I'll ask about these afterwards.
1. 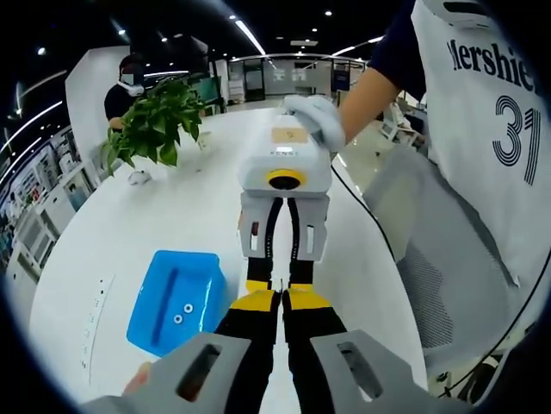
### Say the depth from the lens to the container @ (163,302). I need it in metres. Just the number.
0.224

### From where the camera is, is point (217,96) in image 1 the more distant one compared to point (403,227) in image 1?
yep

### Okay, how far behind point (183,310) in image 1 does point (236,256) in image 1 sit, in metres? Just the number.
0.086

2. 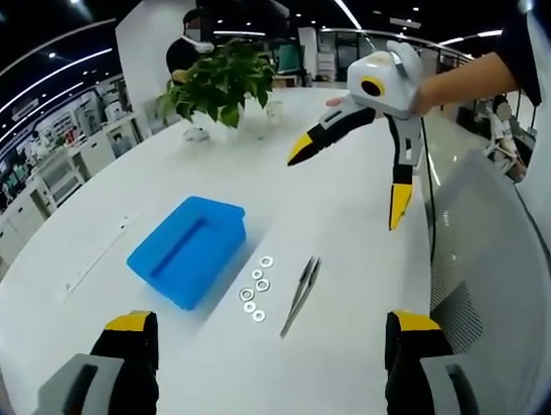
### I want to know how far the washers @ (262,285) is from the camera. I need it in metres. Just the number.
0.268

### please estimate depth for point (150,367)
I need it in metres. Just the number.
0.057

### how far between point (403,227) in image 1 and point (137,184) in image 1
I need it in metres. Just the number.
0.861

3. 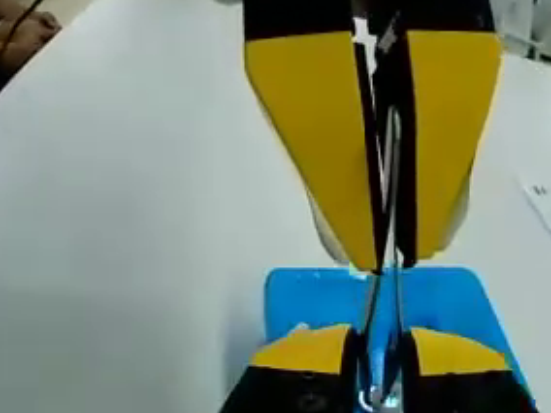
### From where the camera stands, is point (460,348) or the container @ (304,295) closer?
point (460,348)

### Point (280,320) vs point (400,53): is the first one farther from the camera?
yep

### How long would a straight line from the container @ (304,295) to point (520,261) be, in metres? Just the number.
0.205

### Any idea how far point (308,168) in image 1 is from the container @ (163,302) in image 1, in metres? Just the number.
0.297

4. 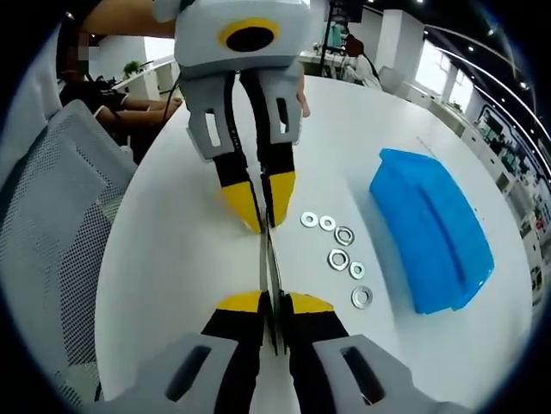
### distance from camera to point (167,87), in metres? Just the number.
2.684

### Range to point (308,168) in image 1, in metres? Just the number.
0.119

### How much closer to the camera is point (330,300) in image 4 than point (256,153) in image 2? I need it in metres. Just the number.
0.458

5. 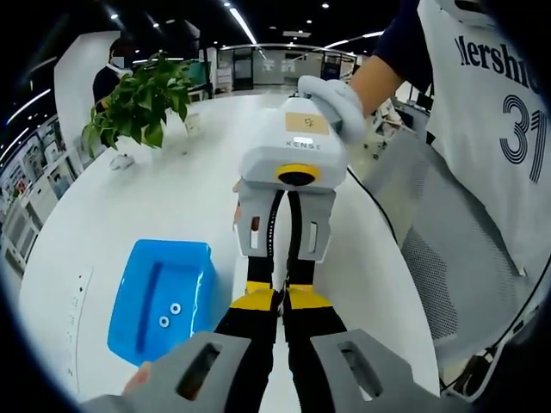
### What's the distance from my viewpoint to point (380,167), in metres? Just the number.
0.350

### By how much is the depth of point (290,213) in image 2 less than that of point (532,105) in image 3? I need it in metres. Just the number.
0.177

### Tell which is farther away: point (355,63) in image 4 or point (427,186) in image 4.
point (355,63) in image 4

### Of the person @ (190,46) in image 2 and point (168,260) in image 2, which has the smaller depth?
point (168,260) in image 2

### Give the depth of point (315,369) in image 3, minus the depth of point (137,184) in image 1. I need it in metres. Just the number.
-0.470

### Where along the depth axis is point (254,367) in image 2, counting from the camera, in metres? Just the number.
0.182

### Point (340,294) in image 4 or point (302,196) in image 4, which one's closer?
point (340,294) in image 4

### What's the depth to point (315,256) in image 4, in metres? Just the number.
0.143

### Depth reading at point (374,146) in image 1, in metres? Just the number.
2.593

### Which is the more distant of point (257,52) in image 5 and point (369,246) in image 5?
point (257,52) in image 5

